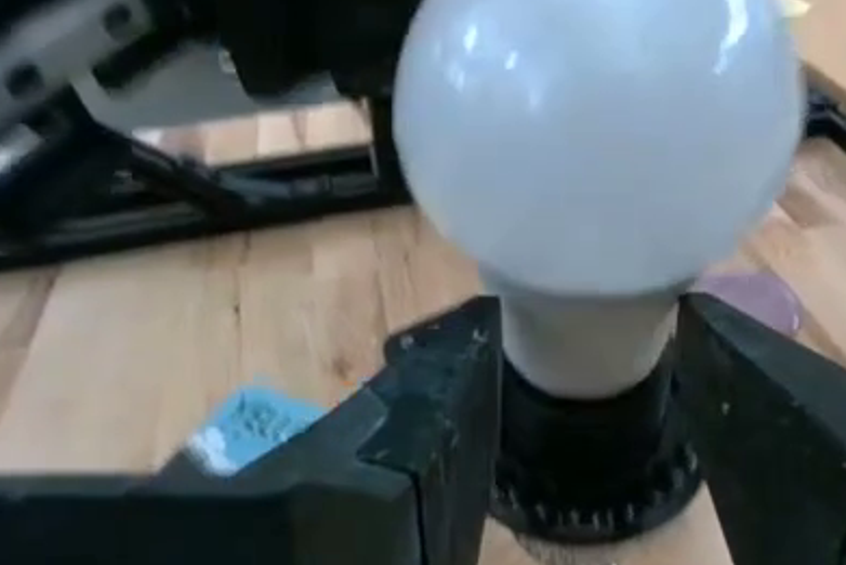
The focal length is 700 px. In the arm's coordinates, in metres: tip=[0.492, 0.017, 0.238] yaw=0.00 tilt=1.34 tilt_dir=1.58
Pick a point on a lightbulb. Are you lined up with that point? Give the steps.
Lightbulb: pixel (593, 100)
Where the gripper would land if lowered straight down: (596, 333)
Error right in the image ≈ -0.002 m
Error up in the image ≈ -0.010 m (measured in the arm's xy plane; from this camera angle, the point appears above the landing spot)
Image right, in the arm's axes = (cos(yaw), sin(yaw)) = (cos(0.00), sin(0.00)) = (1.000, 0.000)
Image up, in the arm's axes = (-sin(yaw), cos(yaw)) = (0.000, 1.000)
Move = error right * image right + error up * image up = -0.002 * (1.000, 0.000) + (-0.010) * (0.000, 1.000) = (-0.002, -0.010) m
Target = tip + move = (0.492, 0.017) + (-0.002, -0.010) = (0.490, 0.007) m
Distance to move = sqrt((-0.002)^2 + (-0.010)^2) = 0.010 m
Lined up (within 0.02 m)? 0.010 < 0.02, so yes
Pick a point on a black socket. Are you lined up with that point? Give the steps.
Black socket: pixel (583, 455)
Where the gripper would land if lowered straight down: (596, 333)
Error right in the image ≈ -0.003 m
Error up in the image ≈ -0.007 m
Image right, in the arm's axes = (cos(yaw), sin(yaw)) = (cos(0.00), sin(0.00)) = (1.000, 0.000)
Image up, in the arm's axes = (-sin(yaw), cos(yaw)) = (0.000, 1.000)
Move = error right * image right + error up * image up = -0.003 * (1.000, 0.000) + (-0.007) * (0.000, 1.000) = (-0.003, -0.007) m
Target = tip + move = (0.492, 0.017) + (-0.003, -0.007) = (0.489, 0.010) m
Distance to move = sqrt((-0.003)^2 + (-0.007)^2) = 0.008 m
Lined up (within 0.02 m)? 0.008 < 0.02, so yes
